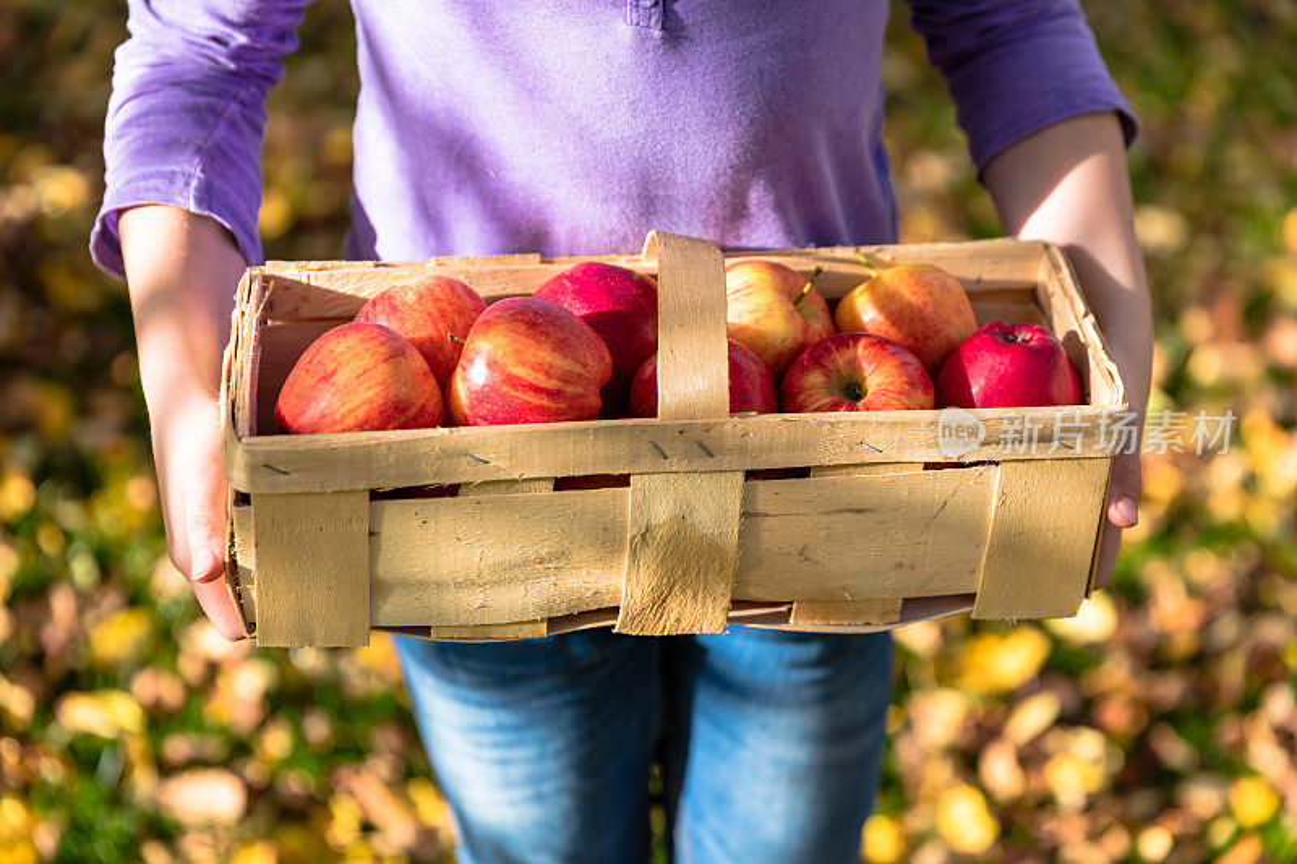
[request] What length does the wooden basket have? Roughly is fine. Answer in a sentence.
[reply] I make the wooden basket about 16 inches.
[request] The blue jeans or the red apple at (x=359, y=384): which one is farther away from the camera? Answer in a sentence.
[reply] The blue jeans, it's more distant.
[request] Could you tell me how long the wooden slat at (x=624, y=446) is in the real world? Roughly is fine. Answer in a sentence.
[reply] My estimate is 15 inches.
[request] How long is the red apple at (x=359, y=384), as best you can tell? Roughly is fine. Tell me briefly.
[reply] Maybe 3 inches.
